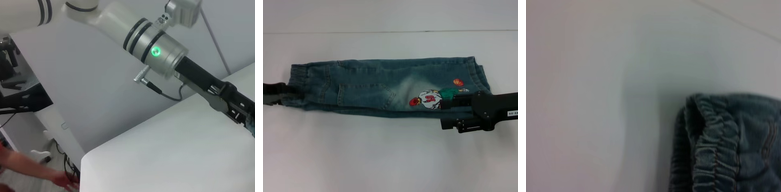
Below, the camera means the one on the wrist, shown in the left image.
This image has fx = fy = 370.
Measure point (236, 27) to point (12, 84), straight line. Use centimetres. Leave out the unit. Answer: 127.1
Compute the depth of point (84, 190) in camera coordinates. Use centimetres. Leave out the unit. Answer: 70.1
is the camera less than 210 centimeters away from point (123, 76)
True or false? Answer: true
